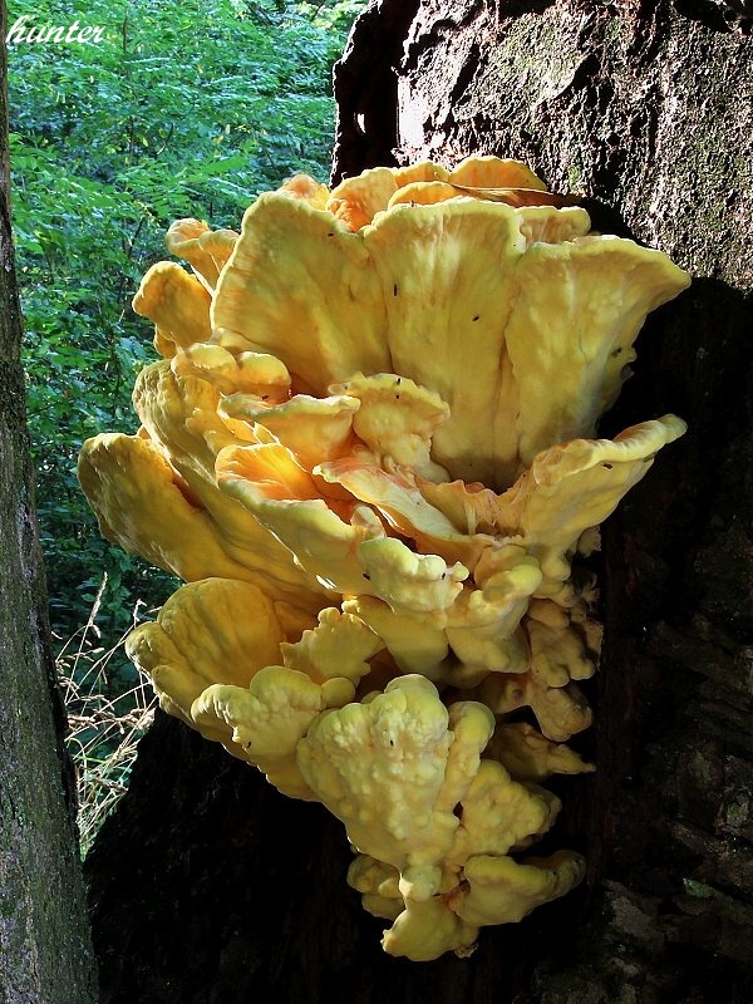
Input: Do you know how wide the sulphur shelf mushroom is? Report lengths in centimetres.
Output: That'd be about 33.5 centimeters.
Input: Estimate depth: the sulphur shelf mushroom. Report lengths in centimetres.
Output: That's 81.3 centimeters.
